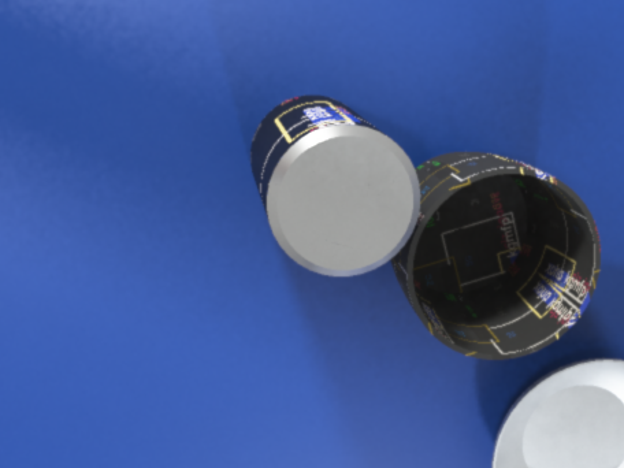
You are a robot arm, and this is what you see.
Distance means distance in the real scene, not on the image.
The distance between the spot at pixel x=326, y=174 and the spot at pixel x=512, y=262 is 18.9 centimeters.
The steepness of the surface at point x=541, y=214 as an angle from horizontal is 83 degrees.
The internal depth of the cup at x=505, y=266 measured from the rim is 8.0 centimeters.
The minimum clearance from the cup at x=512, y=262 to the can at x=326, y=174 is 1.3 centimeters.
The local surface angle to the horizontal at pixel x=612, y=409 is 0 degrees.
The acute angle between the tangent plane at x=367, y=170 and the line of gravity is 90 degrees.
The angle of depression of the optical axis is 74 degrees.
